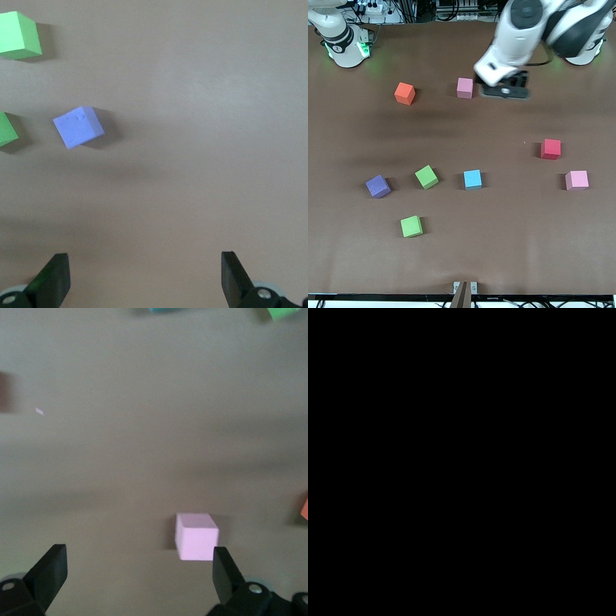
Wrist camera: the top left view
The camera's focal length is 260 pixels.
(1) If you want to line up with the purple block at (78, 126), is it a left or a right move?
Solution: left
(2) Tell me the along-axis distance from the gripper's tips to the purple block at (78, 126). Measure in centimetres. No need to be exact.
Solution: 31
